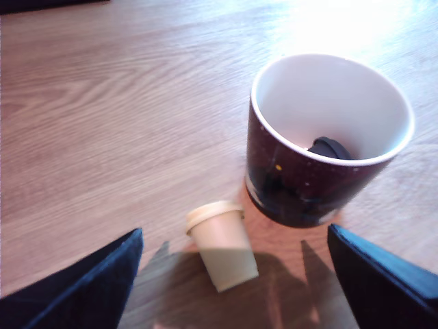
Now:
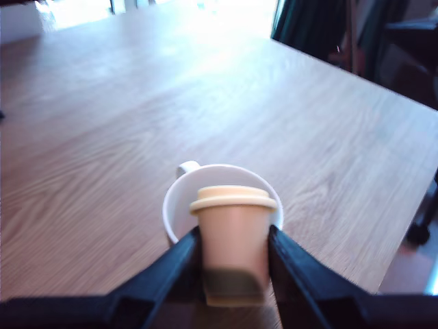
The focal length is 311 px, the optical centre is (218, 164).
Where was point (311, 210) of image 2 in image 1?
[432, 164]
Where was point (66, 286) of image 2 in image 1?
[131, 157]
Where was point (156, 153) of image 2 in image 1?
[255, 60]
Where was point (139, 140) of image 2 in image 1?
[240, 43]
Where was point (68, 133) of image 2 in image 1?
[170, 23]
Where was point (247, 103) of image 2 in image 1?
[378, 32]
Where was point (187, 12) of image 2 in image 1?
out of view
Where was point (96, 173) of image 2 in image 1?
[188, 64]
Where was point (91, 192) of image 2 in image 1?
[177, 81]
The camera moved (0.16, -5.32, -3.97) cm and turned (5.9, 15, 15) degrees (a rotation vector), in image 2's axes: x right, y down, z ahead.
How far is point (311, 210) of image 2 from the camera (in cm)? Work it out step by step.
Same point in image 1: (432, 164)
Lens distortion: small
Without the rotation = (432, 164) rotated by (-5.9, -15, -15) degrees = (326, 155)
Disparity in y = 155 − 210 = -55 px
Pixels from centre = 155 − 164 = -9 px
Depth = (focal length × move down − pixels from centre × move ahead) ÷ disparity = (311 × (-5.32) − (-9) × (-3.97)) ÷ (-55) = (-1654.52 − 35.73) ÷ (-55) = -1690.25 ÷ (-55) = 30.7 cm
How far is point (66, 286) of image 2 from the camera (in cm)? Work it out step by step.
Same point in image 1: (131, 157)
Lens distortion: small
Without the rotation = (131, 157) rotated by (-5.9, -15, -15) degrees = (40, 227)
Disparity in y = 227 − 286 = -59 px
Pixels from centre = 227 − 164 = 63 px
Depth = (focal length × move down − pixels from centre × move ahead) ÷ disparity = (311 × (-5.32) − 63 × (-3.97)) ÷ (-59) = (-1654.52 − (-250.11)) ÷ (-59) = -1404.41 ÷ (-59) = 23.8 cm
